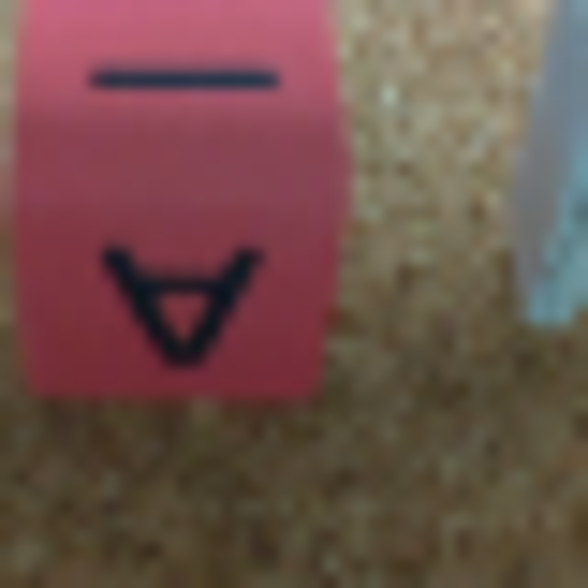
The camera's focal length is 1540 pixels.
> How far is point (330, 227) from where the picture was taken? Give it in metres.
About 0.154 m
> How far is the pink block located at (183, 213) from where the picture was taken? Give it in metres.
About 0.151 m
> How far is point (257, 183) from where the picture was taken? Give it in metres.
About 0.151 m
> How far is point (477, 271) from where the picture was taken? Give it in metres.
About 0.195 m
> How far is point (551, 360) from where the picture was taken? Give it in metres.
About 0.188 m
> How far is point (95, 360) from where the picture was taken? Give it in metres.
About 0.170 m
